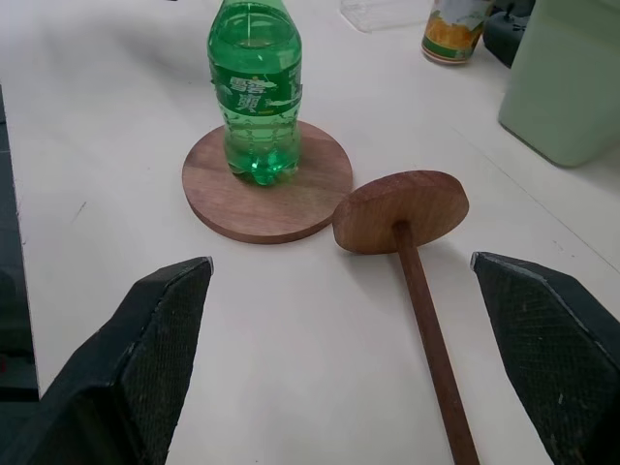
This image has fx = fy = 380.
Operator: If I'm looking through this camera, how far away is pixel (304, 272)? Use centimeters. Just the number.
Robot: 27
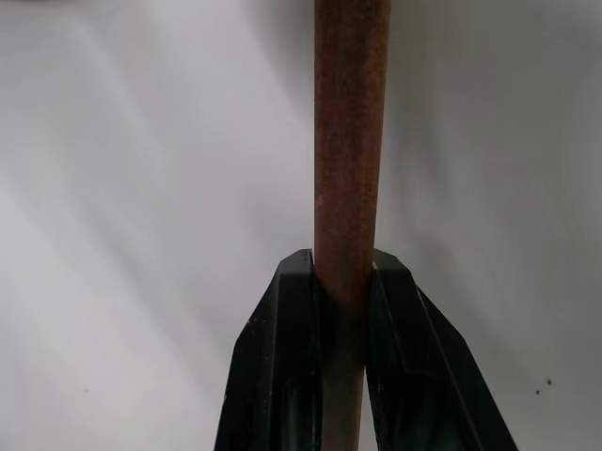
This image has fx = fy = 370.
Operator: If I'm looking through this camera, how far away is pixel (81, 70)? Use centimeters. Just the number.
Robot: 12
